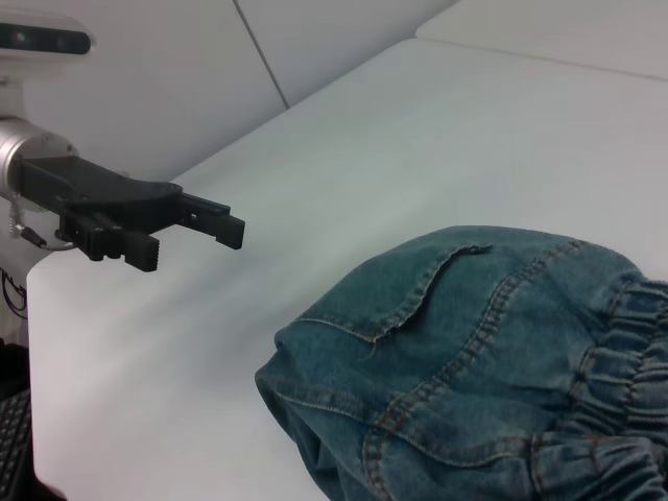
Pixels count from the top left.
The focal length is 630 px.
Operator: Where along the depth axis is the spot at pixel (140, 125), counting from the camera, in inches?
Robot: Approximately 31.0 in.
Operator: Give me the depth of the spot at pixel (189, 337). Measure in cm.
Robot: Approximately 53.0 cm.
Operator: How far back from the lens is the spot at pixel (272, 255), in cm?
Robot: Approximately 57.8 cm.
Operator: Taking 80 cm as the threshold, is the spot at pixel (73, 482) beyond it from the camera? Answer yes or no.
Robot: No.
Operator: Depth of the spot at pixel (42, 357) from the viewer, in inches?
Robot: Approximately 23.9 in.
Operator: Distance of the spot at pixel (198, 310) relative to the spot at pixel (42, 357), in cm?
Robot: Approximately 17.4 cm.
